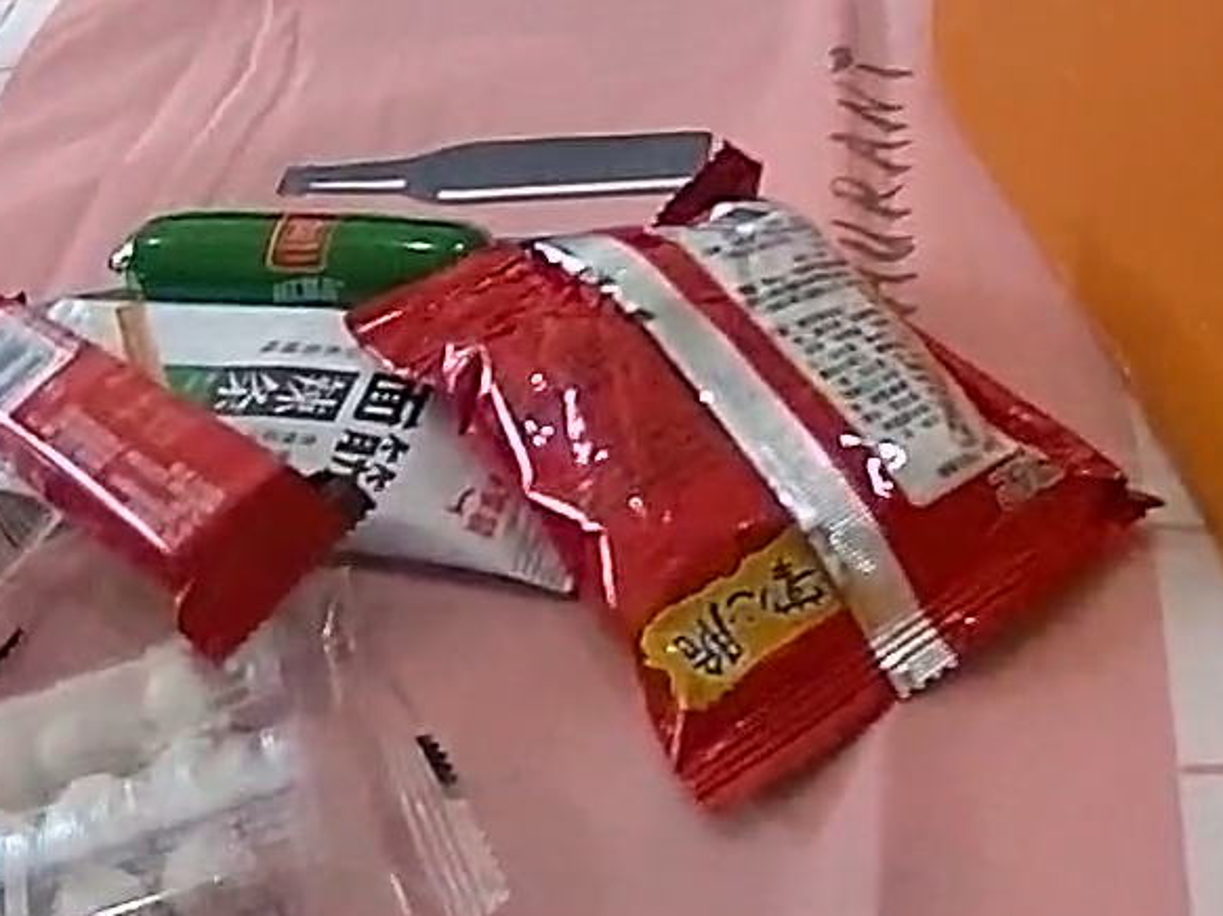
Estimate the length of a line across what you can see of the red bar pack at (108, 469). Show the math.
Actual span ≈ 2.7 cm
Edges: (68, 516), (174, 394)
Span in the image = √((174 − 68)² + (516 − 394)²) = 162 px
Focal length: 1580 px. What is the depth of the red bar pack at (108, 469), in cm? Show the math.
Distance = focal length × actual span ÷ span in the image = 1580 × 2.7 ÷ 162 = 26.3 cm
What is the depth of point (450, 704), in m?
0.244
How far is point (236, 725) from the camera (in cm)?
23.0
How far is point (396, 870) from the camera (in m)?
0.225
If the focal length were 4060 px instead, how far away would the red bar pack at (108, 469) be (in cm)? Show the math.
Distance = focal length × actual span ÷ span in the image = 4060 × 2.7 ÷ 162 = 67.7 cm
